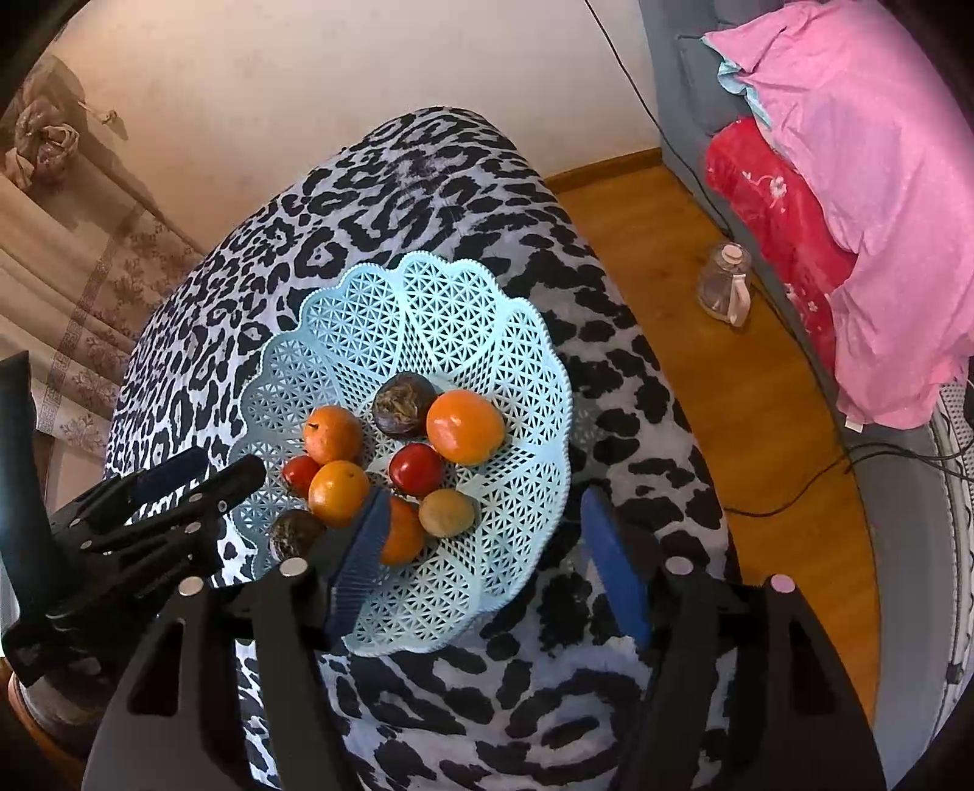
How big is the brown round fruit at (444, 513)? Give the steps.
True size ≈ 3.0 cm
Endpoints: (420, 523), (473, 502)
Size in the image = √((473 − 420)² + (523 − 502)²) = 57 px
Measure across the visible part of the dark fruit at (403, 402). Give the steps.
True size ≈ 4.0 cm
Endpoints: (391, 437), (414, 373)
Size in the image = √((414 − 391)² + (437 − 373)²) = 68 px
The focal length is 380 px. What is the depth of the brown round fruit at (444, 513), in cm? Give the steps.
Distance = focal length × true size ÷ size in the image = 380 × 3.0 ÷ 57 = 20.0 cm
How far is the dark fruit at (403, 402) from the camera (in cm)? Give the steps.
Distance = focal length × true size ÷ size in the image = 380 × 4.0 ÷ 68 = 22.4 cm
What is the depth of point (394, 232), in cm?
29.4
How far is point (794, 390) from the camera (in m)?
0.722
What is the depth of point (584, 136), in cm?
101.2
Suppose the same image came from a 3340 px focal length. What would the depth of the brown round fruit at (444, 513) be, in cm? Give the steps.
Distance = focal length × true size ÷ size in the image = 3340 × 3.0 ÷ 57 = 175.8 cm
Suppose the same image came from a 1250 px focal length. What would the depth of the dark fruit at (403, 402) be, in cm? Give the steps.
Distance = focal length × true size ÷ size in the image = 1250 × 4.0 ÷ 68 = 73.5 cm
